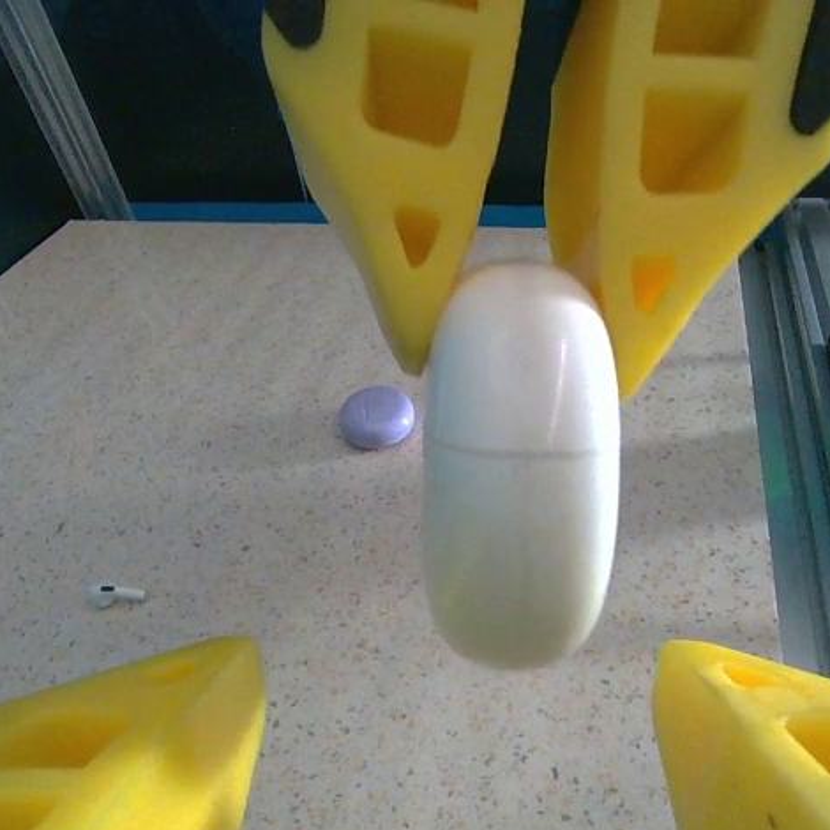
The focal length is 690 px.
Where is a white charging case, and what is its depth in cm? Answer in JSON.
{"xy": [521, 511], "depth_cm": 6.4}
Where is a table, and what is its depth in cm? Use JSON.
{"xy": [235, 511], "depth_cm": 42.3}
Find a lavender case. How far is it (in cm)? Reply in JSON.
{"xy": [378, 417], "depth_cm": 44.4}
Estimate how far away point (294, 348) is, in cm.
54.3
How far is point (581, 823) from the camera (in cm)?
27.8
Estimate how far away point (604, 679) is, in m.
0.321
